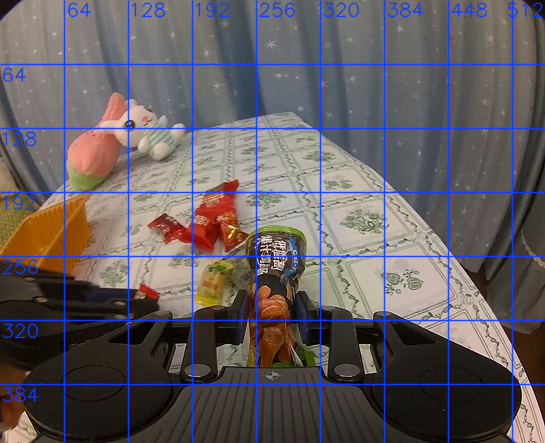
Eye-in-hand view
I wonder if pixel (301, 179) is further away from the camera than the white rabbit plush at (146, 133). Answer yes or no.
no
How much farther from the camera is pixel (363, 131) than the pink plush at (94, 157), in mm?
about 307 mm
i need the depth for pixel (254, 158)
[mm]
about 432 mm
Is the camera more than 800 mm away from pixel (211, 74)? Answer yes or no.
no
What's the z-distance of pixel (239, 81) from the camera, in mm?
about 657 mm
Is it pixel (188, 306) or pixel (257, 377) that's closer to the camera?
pixel (257, 377)
